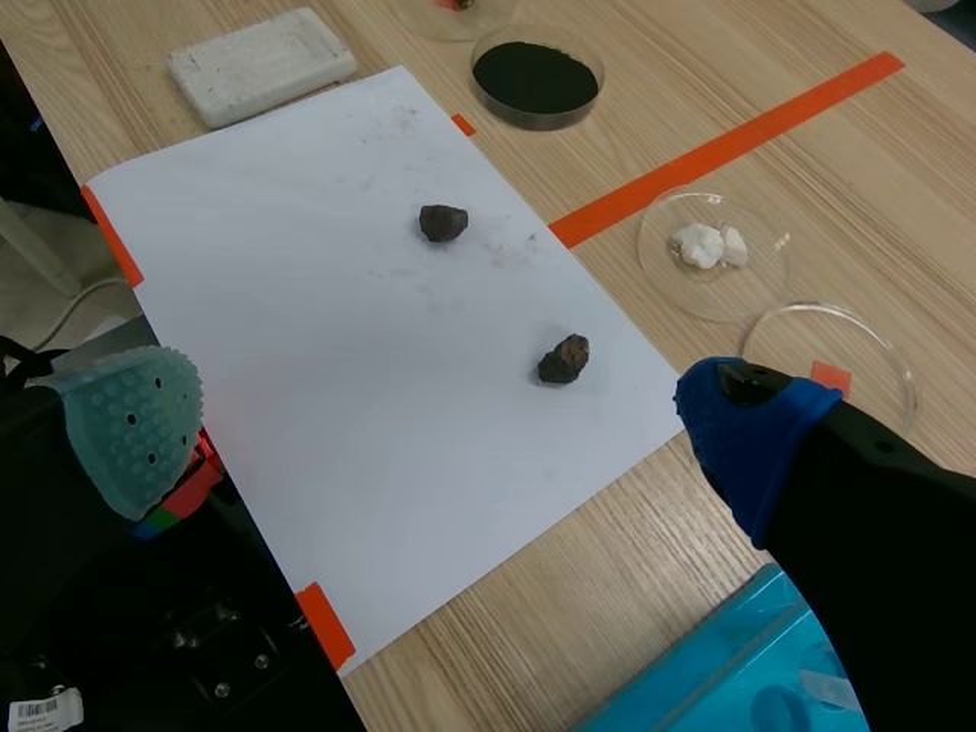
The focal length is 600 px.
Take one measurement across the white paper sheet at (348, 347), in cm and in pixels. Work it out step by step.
Physical size ≈ 20.8 cm
Endpoints: (209, 432), (545, 227)
Size in the image = √((545 - 209)² + (432 - 227)²) = 394 px
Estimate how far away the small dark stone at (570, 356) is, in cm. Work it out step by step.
Physical size ≈ 2.9 cm
Endpoints: (545, 382), (586, 341)
Size in the image = √((586 - 545)² + (382 - 341)²) = 58 px
Depth = focal length · physical size / size in the image = 600 · 2.9 / 58 = 30.0 cm
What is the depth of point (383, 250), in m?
0.330
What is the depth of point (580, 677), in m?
0.248
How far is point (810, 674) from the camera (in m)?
0.231
